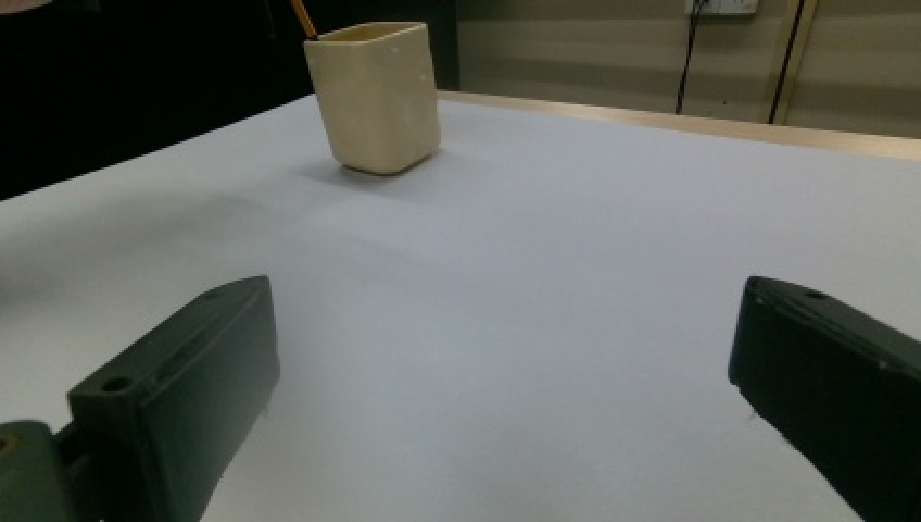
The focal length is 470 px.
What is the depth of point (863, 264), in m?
0.243
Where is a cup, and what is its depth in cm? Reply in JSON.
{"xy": [374, 96], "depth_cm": 36.5}
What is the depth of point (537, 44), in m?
1.567
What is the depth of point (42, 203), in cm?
45.7
